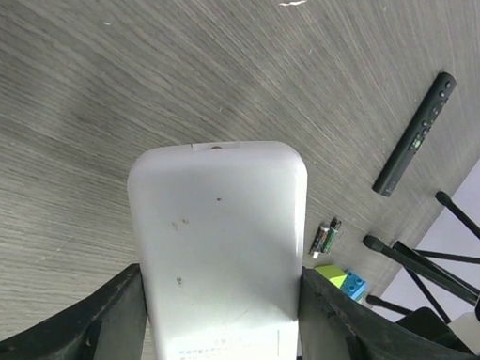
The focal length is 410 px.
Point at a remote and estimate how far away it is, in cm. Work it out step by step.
Position in the image: (433, 102)
Endpoints: (380, 193), (450, 74)
Span in pixels = sqrt((450 - 380)**2 + (193 - 74)**2) = 138 px
Actual span ~ 15.0 cm
Depth = focal length * actual span / span in pixels = 410 * 15.0 / 138 = 44.6 cm
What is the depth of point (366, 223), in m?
0.55
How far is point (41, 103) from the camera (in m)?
0.18
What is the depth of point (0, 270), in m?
0.21
